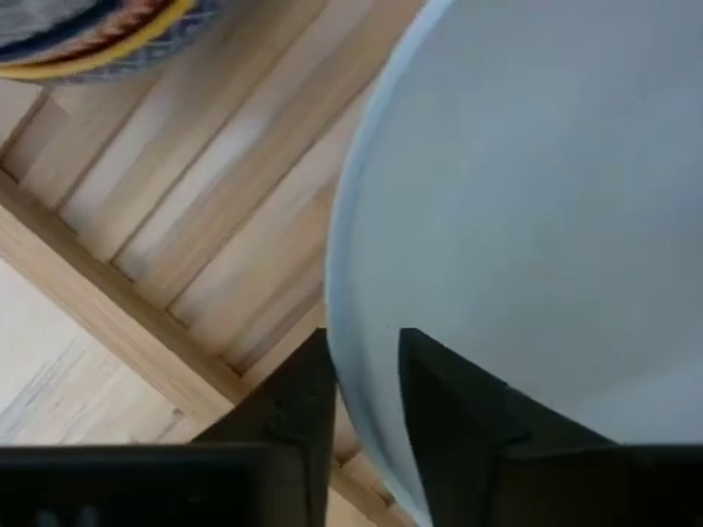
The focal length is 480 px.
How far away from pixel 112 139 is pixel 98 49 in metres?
0.076

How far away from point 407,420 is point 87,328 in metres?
0.145

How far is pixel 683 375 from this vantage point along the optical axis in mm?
144

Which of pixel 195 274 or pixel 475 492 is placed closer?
pixel 475 492

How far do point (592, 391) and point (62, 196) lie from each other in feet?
0.628

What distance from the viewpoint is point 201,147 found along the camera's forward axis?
6.47 inches

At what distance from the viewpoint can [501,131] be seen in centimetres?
11.7

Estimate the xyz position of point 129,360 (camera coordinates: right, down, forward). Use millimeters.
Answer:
(-88, 39, 182)

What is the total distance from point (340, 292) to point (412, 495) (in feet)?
0.158

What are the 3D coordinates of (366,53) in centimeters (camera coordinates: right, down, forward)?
(0.5, -6.9, 15.6)

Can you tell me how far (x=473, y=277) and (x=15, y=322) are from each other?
0.182 meters

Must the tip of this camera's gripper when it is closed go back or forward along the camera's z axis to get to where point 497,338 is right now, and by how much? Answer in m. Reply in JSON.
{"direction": "forward", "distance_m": 0.024}

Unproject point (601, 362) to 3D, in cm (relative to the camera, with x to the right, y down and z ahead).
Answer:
(7.4, 2.9, 14.4)

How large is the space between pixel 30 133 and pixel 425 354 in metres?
0.164

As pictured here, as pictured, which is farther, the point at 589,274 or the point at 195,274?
the point at 195,274

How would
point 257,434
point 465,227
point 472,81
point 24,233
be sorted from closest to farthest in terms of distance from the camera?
point 257,434
point 472,81
point 465,227
point 24,233

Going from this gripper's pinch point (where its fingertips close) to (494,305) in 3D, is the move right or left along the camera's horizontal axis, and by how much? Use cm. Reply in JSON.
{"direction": "right", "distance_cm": 3.6}

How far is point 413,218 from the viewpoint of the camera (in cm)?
11.3

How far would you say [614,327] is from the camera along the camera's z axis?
14.6 centimetres

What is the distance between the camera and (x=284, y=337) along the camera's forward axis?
7.17 inches

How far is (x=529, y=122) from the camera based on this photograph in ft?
0.392

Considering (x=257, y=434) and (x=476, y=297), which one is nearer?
(x=257, y=434)

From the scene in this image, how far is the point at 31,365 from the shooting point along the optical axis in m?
0.191

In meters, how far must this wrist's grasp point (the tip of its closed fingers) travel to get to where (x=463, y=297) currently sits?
0.034

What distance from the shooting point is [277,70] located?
0.517 ft

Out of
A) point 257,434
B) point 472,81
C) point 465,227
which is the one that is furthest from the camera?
point 465,227

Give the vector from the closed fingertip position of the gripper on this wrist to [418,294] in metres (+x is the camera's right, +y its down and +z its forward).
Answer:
(0.013, -0.012, 0.009)
